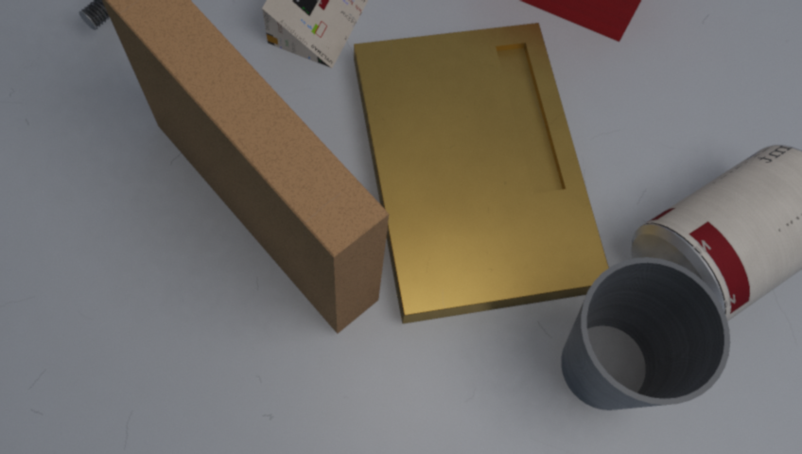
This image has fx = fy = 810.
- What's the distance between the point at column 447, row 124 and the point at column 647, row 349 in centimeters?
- 19.0 centimetres
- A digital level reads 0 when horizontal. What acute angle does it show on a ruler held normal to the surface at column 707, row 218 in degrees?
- 64 deg
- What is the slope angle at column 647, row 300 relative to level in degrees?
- 82 deg
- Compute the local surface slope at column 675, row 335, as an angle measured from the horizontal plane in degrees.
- 82 deg
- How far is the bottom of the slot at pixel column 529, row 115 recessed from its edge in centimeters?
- 0.6 centimetres
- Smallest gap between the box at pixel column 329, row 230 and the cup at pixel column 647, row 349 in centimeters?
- 10.7 centimetres
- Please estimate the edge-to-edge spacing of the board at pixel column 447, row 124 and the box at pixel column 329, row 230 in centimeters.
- 1.2 centimetres
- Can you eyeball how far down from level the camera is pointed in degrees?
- 68 deg
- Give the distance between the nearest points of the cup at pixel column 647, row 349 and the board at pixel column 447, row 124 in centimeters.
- 1.6 centimetres
